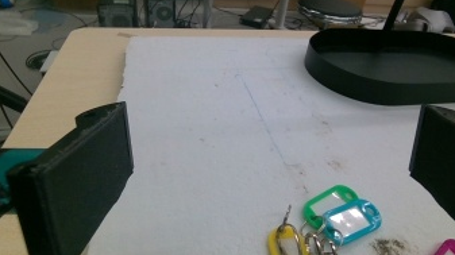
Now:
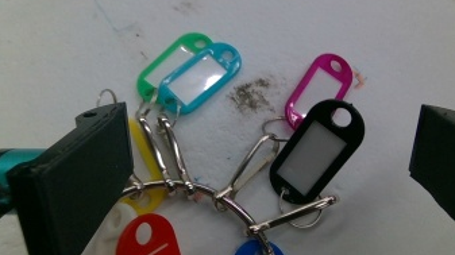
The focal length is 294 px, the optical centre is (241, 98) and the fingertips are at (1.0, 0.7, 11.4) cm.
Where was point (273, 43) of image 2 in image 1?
[405, 215]
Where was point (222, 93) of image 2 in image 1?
[365, 240]
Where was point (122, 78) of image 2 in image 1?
[289, 200]
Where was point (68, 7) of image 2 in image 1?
[253, 137]
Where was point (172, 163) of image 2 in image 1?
out of view
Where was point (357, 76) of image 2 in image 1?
out of view
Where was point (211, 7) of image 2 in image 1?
[355, 171]
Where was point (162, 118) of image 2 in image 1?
[328, 241]
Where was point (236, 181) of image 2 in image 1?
out of view
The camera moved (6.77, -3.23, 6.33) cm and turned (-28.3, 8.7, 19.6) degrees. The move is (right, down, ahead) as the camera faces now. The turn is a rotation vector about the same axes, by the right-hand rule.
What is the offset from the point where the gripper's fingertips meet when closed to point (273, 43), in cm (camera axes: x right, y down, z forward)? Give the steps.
Same point in image 1: (405, 215)
Lens distortion: small
Without the rotation = (405, 215) rotated by (28.3, -8.7, -19.6) degrees = (350, 15)
Parallax in x = 350 - 273 = 77 px
Pixels from centre = 350 - 241 = 109 px
Depth = (focal length * move right - pixels from centre * move ahead) / parallax = (294 * 6.77 - 109 * 6.33) / 77 = (1990.38 - 689.97) / 77 = 1300.41 / 77 = 16.9 cm
Right of the camera = (x - centre x) * depth / focal length = (273 - 241) * 16.9 / 294 = 1.8 cm
Down from the camera = (y - centre y) * depth / focal length = (43 - 98) * 16.9 / 294 = -3.2 cm
From the fingertips = (right, down, depth) - fingertips = (1.8, -3.2, 16.9) - (1.0, 0.7, 11.4) = (0.8, -3.9, 5.5) cm
Between the fingers? no
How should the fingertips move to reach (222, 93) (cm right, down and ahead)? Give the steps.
Same point in image 1: (365, 240)
Lens distortion: small
Without the rotation = (365, 240) rotated by (28.3, -8.7, -19.6) degrees = (321, 49)
Parallax in x = 321 - 222 = 99 px
Pixels from centre = 321 - 241 = 80 px
Depth = (focal length * move right - pixels from centre * move ahead) / parallax = (294 * 6.77 - 80 * 6.33) / 99 = (1990.38 - 506.4) / 99 = 1483.98 / 99 = 15.0 cm
Right of the camera = (x - centre x) * depth / focal length = (222 - 241) * 15.0 / 294 = -1.0 cm
Down from the camera = (y - centre y) * depth / focal length = (93 - 98) * 15.0 / 294 = -0.3 cm
From the fingertips = (right, down, depth) - fingertips = (-1.0, -0.3, 15.0) - (1.0, 0.7, 11.4) = (-2.0, -1.0, 3.6) cm
Between the fingers? no
